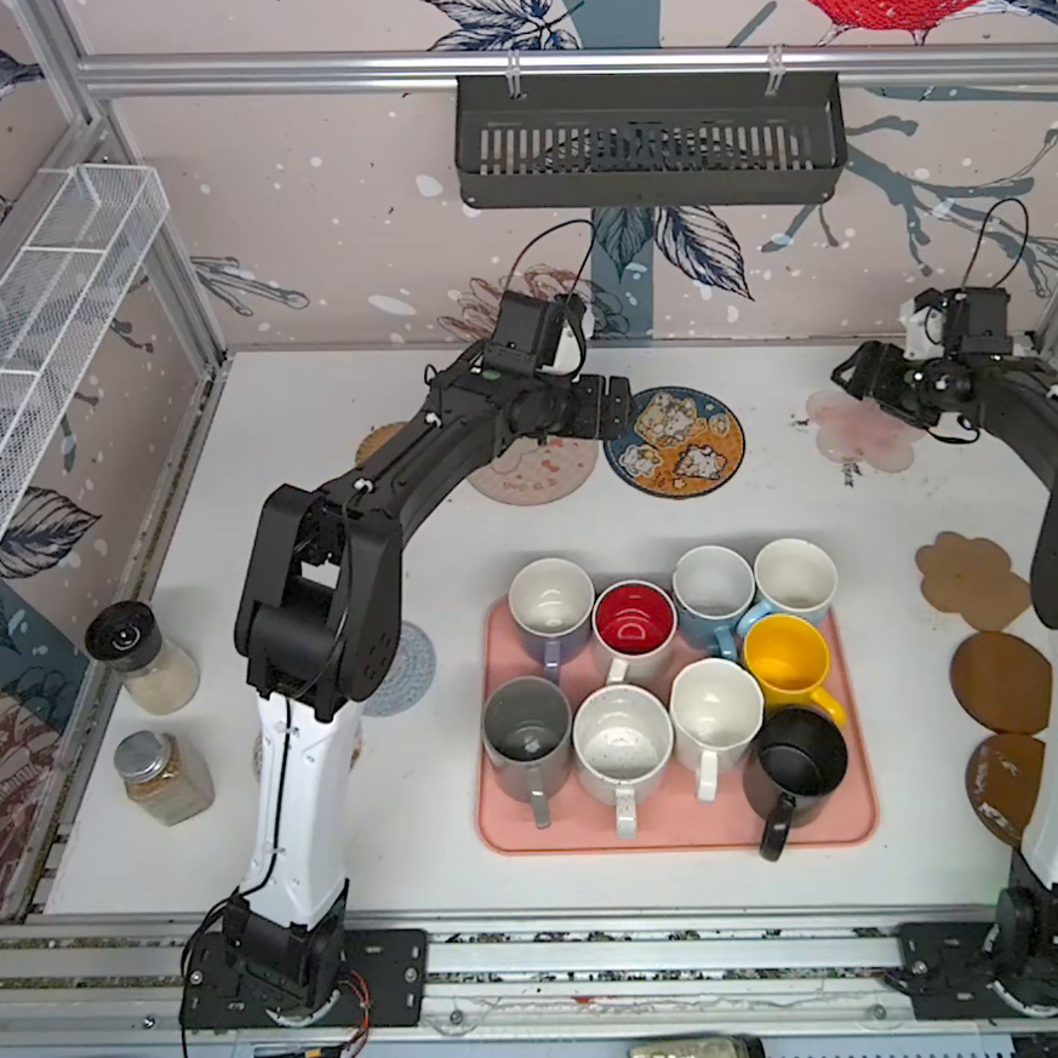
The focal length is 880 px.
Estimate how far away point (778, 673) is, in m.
0.900
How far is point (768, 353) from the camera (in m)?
1.229
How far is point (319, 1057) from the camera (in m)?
0.717
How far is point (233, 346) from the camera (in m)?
1.263
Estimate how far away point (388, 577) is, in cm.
56.0
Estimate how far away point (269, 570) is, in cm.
57.2
